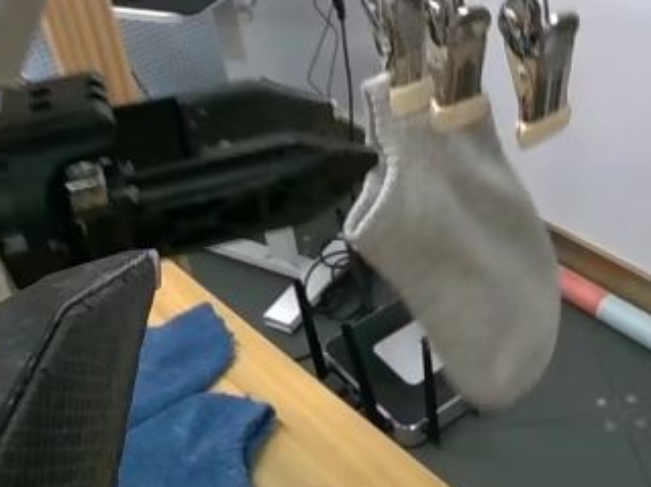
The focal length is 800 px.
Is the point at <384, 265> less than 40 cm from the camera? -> Yes.
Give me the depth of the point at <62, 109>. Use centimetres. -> 20.0 cm.
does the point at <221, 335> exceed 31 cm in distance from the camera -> Yes.
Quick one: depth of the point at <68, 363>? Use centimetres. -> 7.7 cm.
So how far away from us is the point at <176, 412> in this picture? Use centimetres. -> 40.3 cm.
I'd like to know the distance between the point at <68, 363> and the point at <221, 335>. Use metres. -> 0.372 m.
